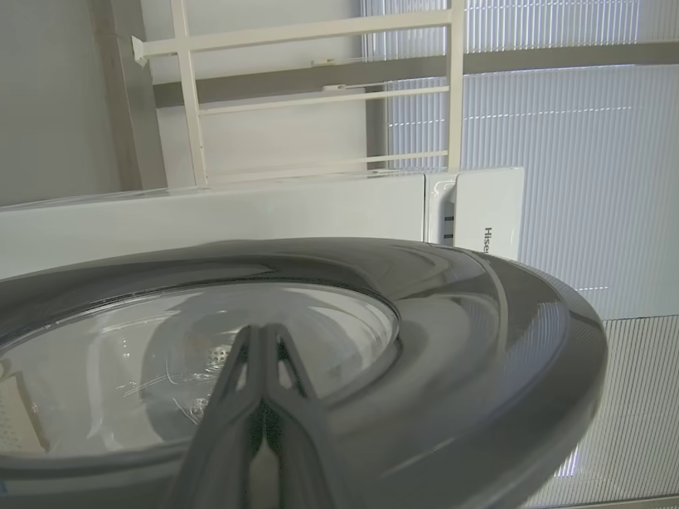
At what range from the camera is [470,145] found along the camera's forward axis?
1.140m

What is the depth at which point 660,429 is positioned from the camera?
146.6 centimetres

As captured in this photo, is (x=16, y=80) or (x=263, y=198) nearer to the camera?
(x=263, y=198)

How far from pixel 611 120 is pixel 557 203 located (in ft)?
0.791

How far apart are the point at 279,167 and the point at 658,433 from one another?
1.520 meters

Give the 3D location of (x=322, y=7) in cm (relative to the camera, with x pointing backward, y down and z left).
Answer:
(-101.5, -61.6, 4.6)

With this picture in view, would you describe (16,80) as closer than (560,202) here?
Yes

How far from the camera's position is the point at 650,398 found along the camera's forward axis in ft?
4.682

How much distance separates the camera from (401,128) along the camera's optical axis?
1.084 meters

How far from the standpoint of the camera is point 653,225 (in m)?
1.255

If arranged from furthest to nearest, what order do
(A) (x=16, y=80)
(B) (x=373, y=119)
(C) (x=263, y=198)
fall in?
(B) (x=373, y=119)
(A) (x=16, y=80)
(C) (x=263, y=198)

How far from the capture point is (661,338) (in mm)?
1365

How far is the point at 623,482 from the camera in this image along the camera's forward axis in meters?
1.523

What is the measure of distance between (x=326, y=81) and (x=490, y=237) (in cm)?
68.1

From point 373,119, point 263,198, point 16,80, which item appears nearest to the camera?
point 263,198

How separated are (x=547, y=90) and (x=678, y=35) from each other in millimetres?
338

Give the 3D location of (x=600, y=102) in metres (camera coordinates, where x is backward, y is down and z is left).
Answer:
(-1.144, -0.390, -0.661)

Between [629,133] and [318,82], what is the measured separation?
0.826m

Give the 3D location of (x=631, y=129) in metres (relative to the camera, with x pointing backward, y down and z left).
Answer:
(-1.172, -0.325, -0.752)

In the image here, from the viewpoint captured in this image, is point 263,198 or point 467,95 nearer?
point 263,198

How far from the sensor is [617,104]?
45.26 inches

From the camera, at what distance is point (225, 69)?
3.256 feet

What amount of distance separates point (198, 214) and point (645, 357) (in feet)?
4.861
